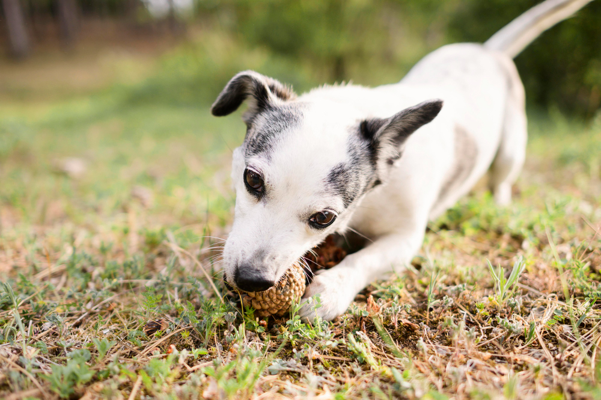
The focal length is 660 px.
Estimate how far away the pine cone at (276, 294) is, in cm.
44.1
